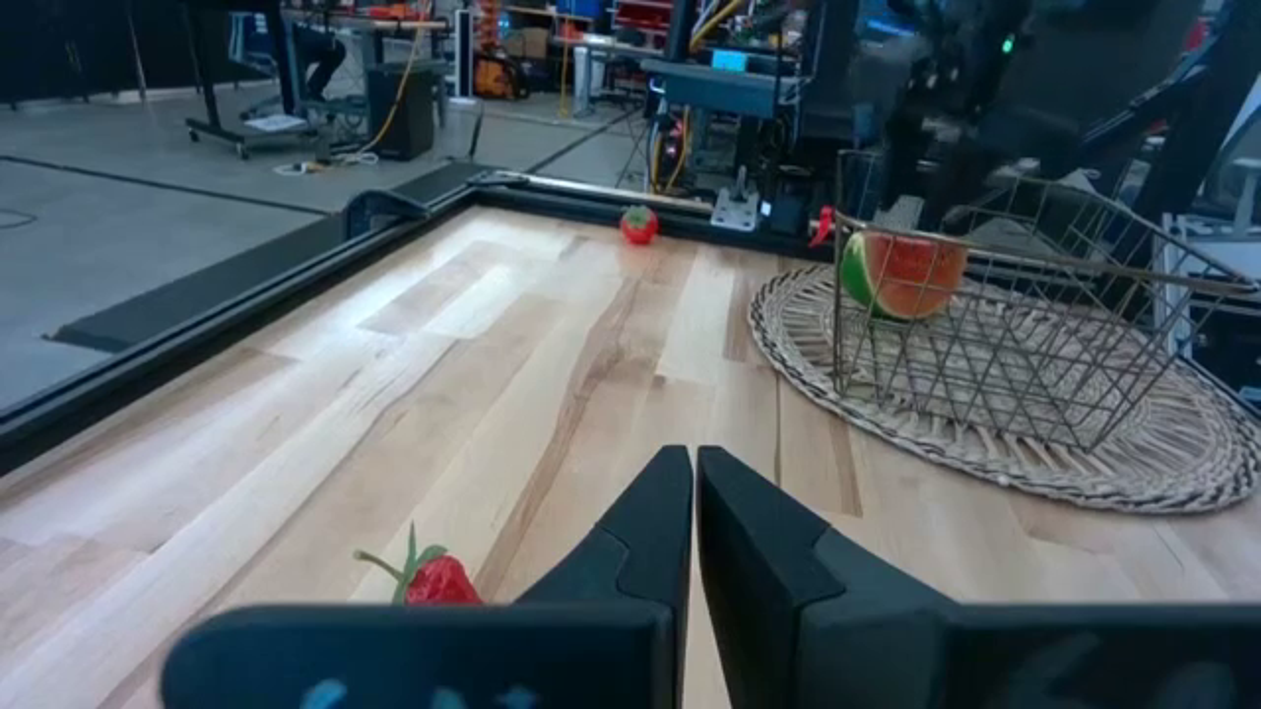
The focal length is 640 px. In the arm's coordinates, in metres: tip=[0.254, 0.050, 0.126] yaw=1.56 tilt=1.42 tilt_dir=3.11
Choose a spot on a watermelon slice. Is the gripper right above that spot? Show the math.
Watermelon slice: at (909, 264)
Going straight down, the gripper lands: below the picture
Error right in the picture ≈ 0.175 m
Error up in the picture ≈ 0.308 m
Picture right, in the arm's axes = (cos(yaw), sin(yaw)) = (cos(1.56), sin(1.56)) = (0.011, 1.000)
Picture up, in the arm's axes = (-sin(yaw), cos(yaw)) = (-1.000, 0.011)
Move = error right × picture right + error up × picture up = 0.175 × (0.011, 1.000) + 0.308 × (-1.000, 0.011) = (-0.306, 0.178) m
New position = tip + move = (0.254, 0.050) + (-0.306, 0.178) = (-0.052, 0.228) m
Distance to move = √((-0.306)² + 0.178²) = 0.354 m
Lined up (within 0.02 m)? 0.354 ≥ 0.02, so no
